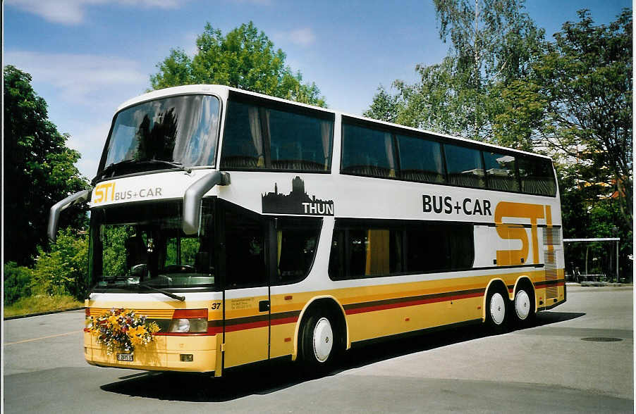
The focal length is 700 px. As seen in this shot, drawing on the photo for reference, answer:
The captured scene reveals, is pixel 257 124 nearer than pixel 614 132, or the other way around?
pixel 257 124

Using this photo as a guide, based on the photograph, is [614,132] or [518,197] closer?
[518,197]

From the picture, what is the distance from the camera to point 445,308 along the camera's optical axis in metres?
12.6

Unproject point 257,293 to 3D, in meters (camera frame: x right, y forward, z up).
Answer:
(-0.76, 8.84, -1.09)

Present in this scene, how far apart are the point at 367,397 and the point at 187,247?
9.09 ft

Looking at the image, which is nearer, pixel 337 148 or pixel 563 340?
pixel 337 148

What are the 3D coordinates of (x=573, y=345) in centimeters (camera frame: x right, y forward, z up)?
(438, 1195, -237)

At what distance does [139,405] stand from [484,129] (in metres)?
30.2

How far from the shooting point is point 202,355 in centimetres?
803

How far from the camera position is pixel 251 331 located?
8.68 m

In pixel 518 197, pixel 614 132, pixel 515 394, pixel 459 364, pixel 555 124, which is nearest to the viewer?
pixel 515 394

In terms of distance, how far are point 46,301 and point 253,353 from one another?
16.8 metres

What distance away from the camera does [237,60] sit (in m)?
30.7

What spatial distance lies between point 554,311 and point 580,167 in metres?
10.9

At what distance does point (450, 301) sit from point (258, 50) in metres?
21.3

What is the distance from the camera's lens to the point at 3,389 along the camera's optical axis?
370 inches

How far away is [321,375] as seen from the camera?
31.9 feet

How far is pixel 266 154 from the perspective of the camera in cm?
932

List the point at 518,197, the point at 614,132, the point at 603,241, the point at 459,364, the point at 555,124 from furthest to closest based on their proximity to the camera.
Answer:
the point at 603,241 > the point at 555,124 > the point at 614,132 > the point at 518,197 > the point at 459,364

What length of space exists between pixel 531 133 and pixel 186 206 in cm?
2545

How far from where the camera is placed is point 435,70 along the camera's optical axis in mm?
39812

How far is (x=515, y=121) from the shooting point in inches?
1211

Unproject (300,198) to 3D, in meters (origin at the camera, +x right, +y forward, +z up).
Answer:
(-0.24, 9.80, 0.11)
